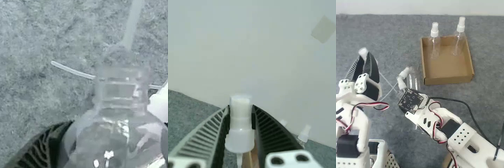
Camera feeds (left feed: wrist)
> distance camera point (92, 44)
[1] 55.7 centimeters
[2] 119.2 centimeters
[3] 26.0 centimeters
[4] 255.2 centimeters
[3]
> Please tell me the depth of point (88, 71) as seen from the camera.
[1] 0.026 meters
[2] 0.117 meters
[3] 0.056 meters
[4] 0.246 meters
[4]
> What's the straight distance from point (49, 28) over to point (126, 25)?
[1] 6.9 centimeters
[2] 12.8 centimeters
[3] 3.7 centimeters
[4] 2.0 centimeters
[1]
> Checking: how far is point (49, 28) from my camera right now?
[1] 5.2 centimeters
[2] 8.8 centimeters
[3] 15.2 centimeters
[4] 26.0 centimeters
[4]
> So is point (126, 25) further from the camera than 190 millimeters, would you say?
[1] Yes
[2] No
[1]
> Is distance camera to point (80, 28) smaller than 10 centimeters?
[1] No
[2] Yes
[1]
